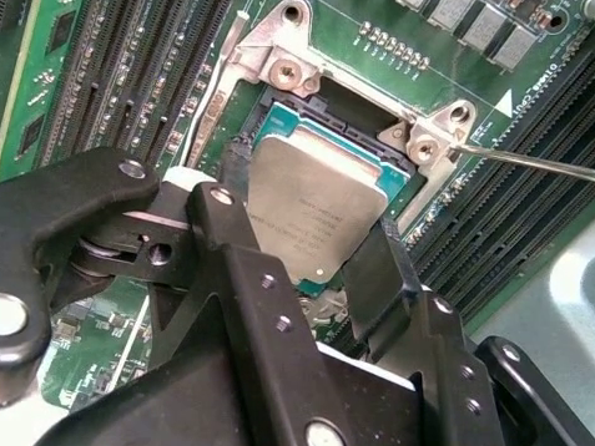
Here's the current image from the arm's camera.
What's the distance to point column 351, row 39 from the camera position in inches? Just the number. 5.3
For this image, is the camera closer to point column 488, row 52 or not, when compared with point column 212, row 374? no
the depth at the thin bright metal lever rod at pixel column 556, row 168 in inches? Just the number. 4.5
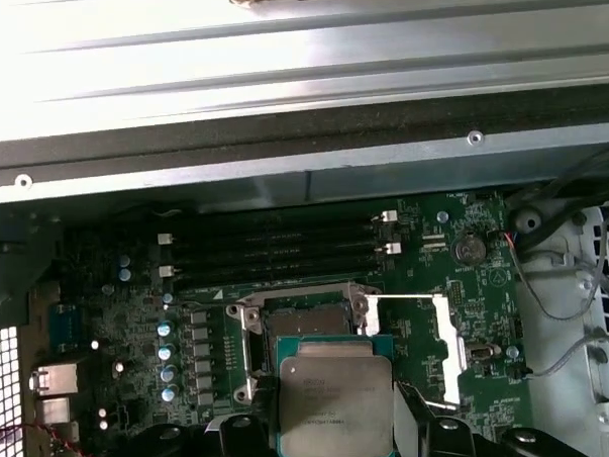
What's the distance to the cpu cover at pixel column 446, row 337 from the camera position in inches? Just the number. 8.4
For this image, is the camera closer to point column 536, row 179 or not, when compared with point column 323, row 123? no
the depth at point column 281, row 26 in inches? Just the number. 11.8
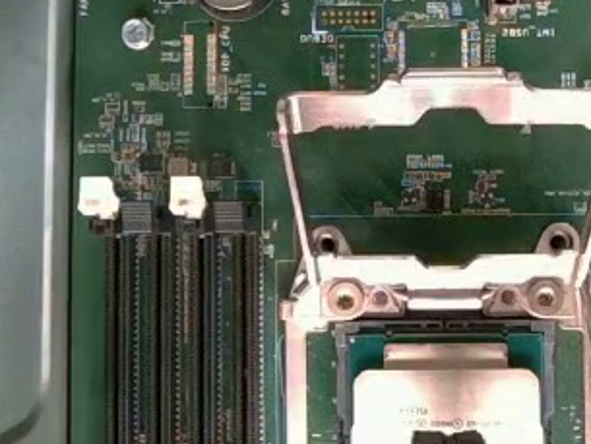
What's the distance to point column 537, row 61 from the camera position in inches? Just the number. 7.0
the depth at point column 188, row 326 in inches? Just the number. 7.5
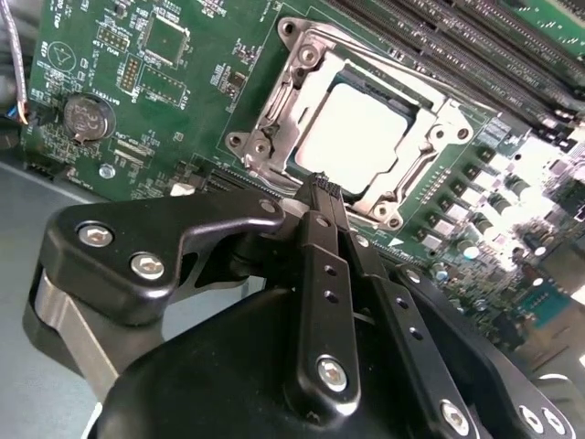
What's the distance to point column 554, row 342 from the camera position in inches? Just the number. 8.1
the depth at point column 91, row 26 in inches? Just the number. 6.1
